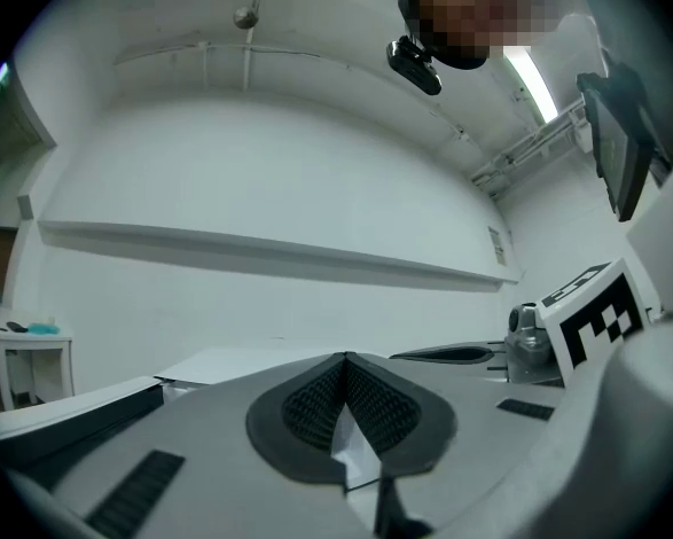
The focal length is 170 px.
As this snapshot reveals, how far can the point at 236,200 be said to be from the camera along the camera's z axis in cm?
79.6

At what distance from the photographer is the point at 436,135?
1.506 metres

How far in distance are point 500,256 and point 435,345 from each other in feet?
5.388

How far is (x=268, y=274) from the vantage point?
89.8cm

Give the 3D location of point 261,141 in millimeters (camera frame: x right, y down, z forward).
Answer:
(-494, -843, 944)

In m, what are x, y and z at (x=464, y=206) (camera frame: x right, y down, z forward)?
(1.451, -0.716, 1.630)

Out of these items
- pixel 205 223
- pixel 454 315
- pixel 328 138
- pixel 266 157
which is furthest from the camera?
pixel 454 315

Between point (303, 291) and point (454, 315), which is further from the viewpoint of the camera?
point (454, 315)

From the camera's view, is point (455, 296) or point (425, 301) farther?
point (455, 296)

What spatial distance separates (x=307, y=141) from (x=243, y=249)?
34.70 inches

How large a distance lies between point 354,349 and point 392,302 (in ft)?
1.316

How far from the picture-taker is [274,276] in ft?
2.969

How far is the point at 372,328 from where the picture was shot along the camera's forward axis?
101.2cm

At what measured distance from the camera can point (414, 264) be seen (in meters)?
1.138

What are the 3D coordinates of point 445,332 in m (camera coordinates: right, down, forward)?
(0.877, 0.506, 1.211)

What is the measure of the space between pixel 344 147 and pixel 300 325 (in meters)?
1.300

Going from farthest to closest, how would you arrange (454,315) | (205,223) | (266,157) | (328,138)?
(454,315) → (328,138) → (266,157) → (205,223)

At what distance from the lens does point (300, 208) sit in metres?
0.911

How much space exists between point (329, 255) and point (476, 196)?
2.346 m

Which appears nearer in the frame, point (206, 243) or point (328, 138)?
point (206, 243)

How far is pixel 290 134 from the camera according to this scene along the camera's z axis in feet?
3.409

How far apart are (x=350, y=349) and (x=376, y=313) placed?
27.5 cm

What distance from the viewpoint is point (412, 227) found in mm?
1175
